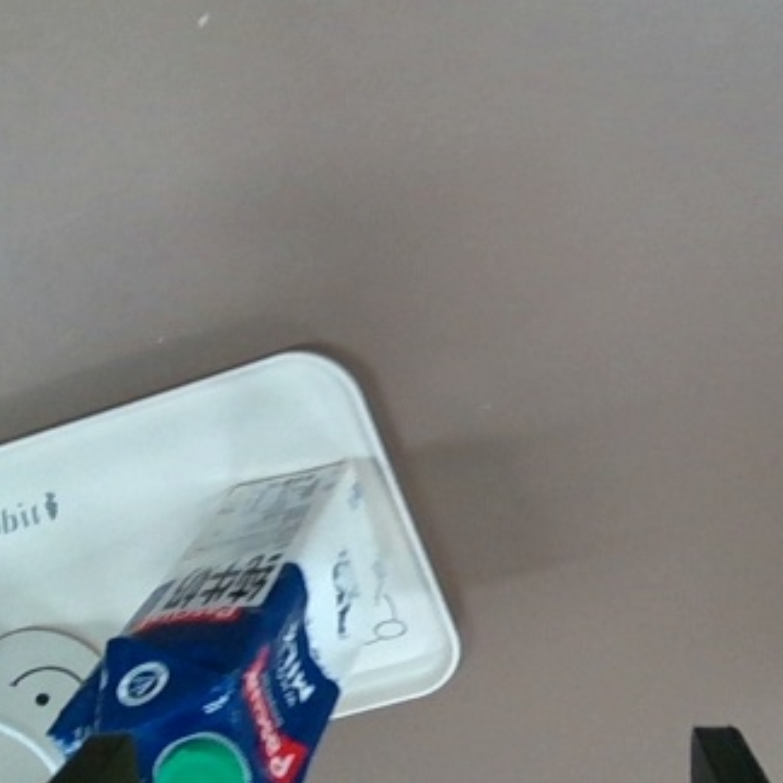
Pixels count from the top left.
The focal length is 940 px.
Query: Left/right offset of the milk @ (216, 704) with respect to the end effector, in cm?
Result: 8.1 cm to the left
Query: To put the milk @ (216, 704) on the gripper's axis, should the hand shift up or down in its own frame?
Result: down
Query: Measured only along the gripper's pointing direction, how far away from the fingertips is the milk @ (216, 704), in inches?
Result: 6.4 in
